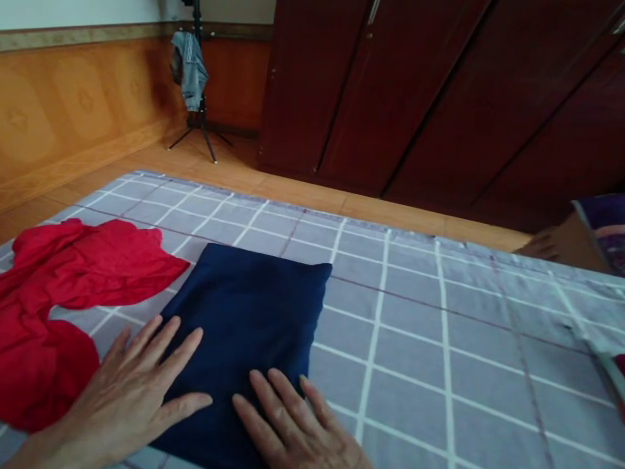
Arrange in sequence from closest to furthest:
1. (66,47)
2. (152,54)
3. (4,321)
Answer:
(4,321)
(66,47)
(152,54)

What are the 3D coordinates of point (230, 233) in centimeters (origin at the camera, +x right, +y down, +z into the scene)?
(-13.5, 0.0, 50.5)

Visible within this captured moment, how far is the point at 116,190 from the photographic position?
0.535 metres

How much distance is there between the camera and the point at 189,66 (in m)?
1.318

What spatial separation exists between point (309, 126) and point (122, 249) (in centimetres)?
139.7

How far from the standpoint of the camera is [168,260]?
428 mm

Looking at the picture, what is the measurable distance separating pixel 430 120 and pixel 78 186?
183.5 cm

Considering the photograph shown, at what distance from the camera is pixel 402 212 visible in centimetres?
178.9

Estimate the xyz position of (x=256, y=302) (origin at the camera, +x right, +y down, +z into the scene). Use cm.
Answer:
(-7.2, 10.9, 39.7)

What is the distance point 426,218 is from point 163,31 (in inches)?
80.51

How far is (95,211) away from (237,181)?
136.0cm

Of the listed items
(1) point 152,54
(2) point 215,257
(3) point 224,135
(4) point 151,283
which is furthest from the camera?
(3) point 224,135

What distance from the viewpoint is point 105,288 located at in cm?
37.1

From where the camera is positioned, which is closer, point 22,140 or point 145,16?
point 22,140

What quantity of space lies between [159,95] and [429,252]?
1985 millimetres

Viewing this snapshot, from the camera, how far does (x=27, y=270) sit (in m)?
0.326

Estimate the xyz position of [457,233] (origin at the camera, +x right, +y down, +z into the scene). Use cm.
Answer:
(61.4, -1.9, 162.4)

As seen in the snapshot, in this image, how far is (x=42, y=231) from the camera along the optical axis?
0.373 metres

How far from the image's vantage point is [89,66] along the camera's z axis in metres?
1.175

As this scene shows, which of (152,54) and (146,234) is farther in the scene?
(152,54)

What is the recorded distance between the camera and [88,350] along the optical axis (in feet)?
1.056

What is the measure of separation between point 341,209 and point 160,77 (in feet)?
4.990

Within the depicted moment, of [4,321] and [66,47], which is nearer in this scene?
[4,321]
